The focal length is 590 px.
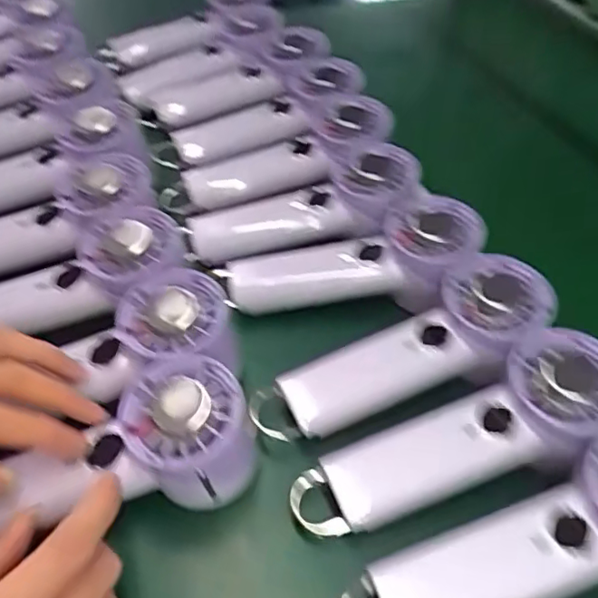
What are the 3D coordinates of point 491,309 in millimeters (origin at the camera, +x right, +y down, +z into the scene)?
(115, 6, 354)

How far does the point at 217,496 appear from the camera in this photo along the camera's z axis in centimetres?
31.5

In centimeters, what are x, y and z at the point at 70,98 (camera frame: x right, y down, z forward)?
(-19.1, -16.8, 49.5)

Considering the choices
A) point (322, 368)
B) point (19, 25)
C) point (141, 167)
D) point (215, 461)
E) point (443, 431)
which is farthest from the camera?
point (19, 25)

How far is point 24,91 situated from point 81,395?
324mm

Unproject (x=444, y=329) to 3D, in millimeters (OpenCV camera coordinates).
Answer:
(90, 19, 365)

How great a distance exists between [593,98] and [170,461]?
0.613 metres

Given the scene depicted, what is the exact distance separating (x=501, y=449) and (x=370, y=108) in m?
0.281

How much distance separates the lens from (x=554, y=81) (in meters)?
0.583

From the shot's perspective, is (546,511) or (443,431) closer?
(546,511)

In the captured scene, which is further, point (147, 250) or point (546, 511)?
point (147, 250)

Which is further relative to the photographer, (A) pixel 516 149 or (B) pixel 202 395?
(A) pixel 516 149

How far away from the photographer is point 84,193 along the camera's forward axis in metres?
0.415

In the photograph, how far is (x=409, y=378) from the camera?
35.9 centimetres

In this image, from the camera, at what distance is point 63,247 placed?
0.396 metres

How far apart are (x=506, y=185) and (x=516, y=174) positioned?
0.037 metres

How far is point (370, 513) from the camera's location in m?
0.327

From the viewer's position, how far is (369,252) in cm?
41.8

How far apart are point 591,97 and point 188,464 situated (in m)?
0.605

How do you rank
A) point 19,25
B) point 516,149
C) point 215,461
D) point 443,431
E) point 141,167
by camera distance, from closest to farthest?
point 215,461 < point 443,431 < point 141,167 < point 19,25 < point 516,149

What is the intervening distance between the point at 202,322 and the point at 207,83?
1.792 feet

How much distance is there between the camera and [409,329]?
375 mm

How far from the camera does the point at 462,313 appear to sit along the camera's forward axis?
14.40 inches
